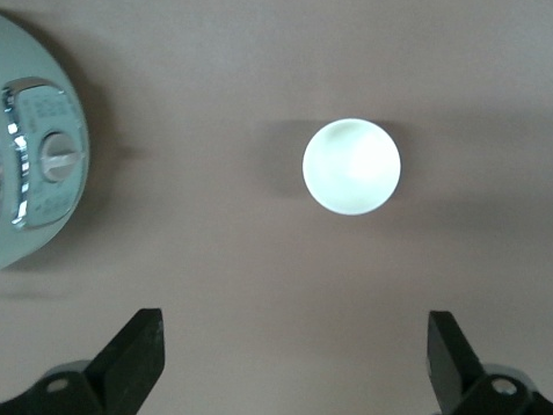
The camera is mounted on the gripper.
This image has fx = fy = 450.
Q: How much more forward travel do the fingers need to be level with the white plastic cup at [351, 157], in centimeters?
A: Something like 27.3 centimeters.
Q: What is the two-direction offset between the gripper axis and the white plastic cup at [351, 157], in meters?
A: The gripper should go 0.037 meters right and 0.046 meters up.
